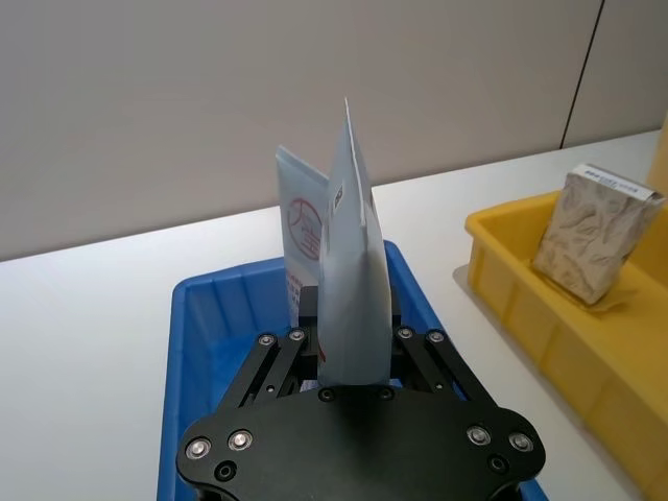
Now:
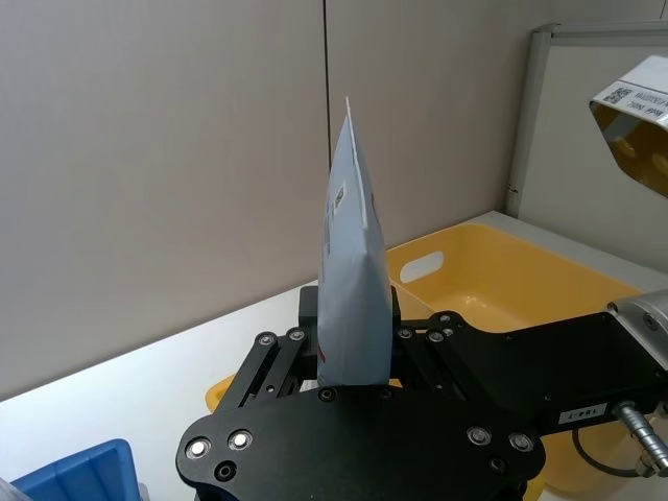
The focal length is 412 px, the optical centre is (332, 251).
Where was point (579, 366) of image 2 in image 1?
out of view
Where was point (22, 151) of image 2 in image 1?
out of view
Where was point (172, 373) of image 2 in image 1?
[397, 215]
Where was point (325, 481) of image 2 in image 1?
on the gripper
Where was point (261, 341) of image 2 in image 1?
on the gripper
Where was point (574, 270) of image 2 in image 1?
out of view
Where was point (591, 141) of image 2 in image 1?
out of view
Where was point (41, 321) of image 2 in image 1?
[292, 140]
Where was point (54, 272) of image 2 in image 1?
[312, 90]
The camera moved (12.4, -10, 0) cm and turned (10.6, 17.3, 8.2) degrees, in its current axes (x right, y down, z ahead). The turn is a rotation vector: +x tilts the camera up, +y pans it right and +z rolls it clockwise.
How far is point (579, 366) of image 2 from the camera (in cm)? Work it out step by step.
In image 1: out of view, so can't triangulate
Estimated depth ≈ 17.5 cm
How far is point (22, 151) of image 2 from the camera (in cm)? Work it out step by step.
In image 1: out of view, so can't triangulate
Estimated depth ≈ 37.8 cm
